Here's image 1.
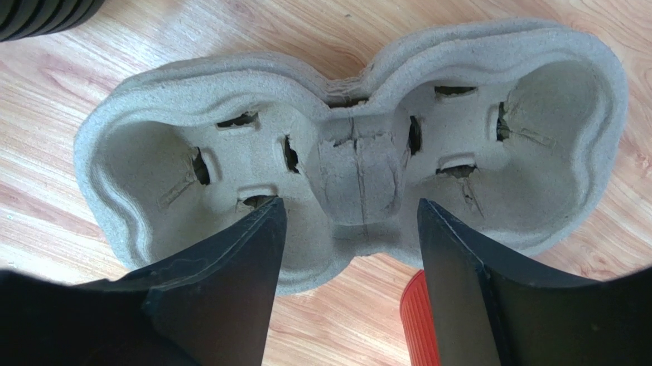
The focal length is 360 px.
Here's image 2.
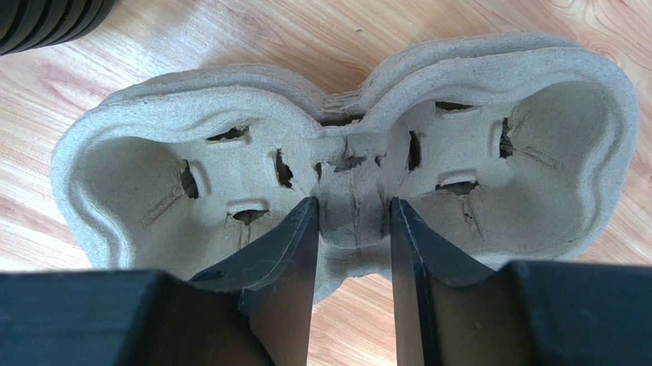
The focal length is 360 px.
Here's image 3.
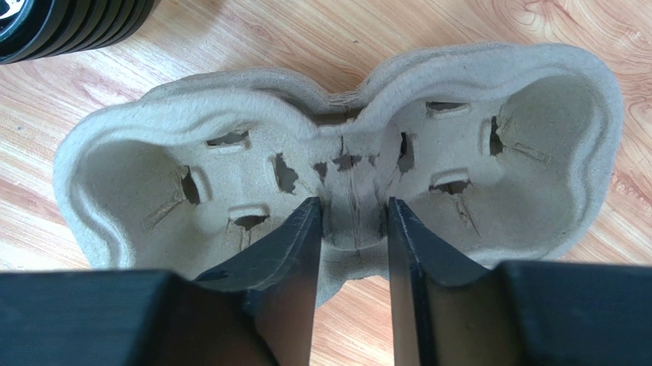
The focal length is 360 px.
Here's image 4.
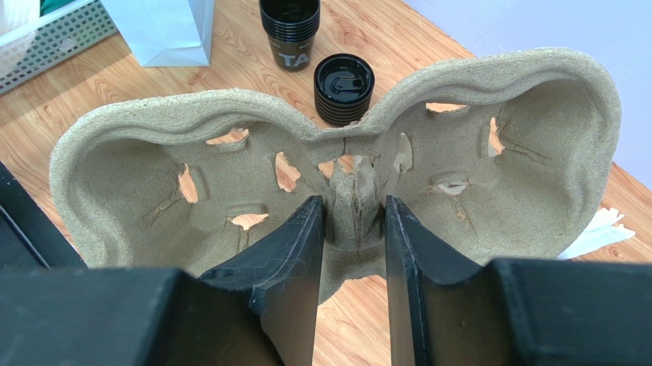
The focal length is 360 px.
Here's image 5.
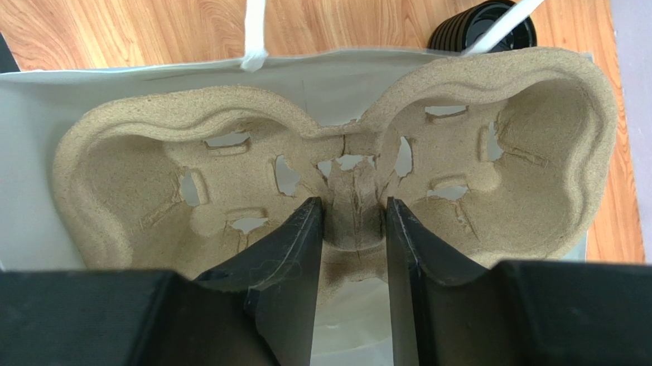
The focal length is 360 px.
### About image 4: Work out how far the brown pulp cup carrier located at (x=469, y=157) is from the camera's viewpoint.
That's 17.4 centimetres.

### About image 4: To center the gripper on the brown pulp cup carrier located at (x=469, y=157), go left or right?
The brown pulp cup carrier located at (x=469, y=157)? right.

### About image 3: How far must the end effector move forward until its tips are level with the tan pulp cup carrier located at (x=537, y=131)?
It's 3.2 centimetres.

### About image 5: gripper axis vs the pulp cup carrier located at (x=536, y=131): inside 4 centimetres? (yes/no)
No.

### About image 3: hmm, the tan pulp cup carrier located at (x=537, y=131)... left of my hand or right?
Going by the photo, right.

